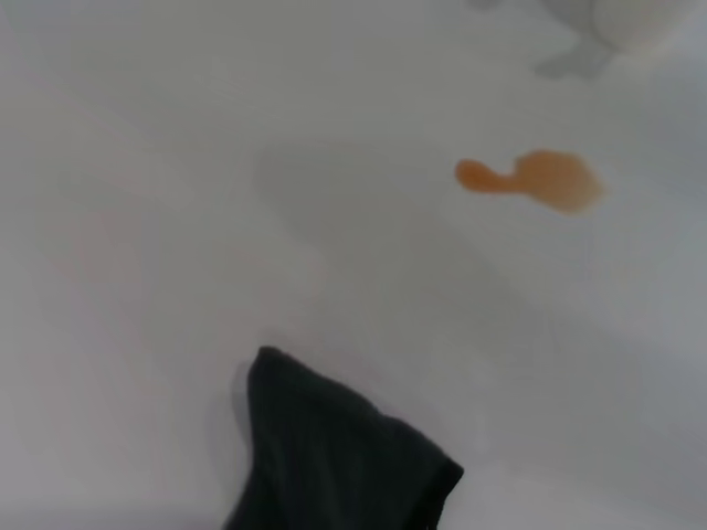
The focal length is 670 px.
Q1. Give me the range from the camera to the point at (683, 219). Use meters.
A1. 0.390

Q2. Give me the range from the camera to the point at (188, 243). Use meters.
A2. 0.318

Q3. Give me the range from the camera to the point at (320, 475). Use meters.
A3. 0.267

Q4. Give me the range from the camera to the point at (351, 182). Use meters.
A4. 0.356

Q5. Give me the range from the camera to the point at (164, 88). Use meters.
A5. 0.364

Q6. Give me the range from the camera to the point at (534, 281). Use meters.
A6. 0.347

